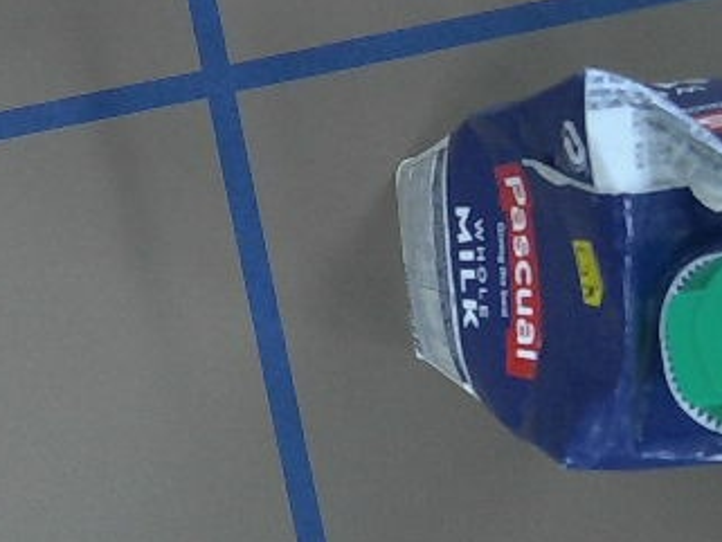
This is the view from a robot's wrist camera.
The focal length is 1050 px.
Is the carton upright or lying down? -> The carton is lying down.
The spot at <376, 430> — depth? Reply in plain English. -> 37.7 cm.
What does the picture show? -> A dark blue Pascual whole milk carton lies on a grey-brown surface marked with crossing blue lines.
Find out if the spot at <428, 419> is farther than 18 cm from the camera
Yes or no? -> Yes.
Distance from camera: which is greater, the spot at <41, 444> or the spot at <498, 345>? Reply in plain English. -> The spot at <41, 444> is the more distant one.
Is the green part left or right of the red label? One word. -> Right
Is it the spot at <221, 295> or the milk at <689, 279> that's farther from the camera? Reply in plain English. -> The spot at <221, 295> is farther.
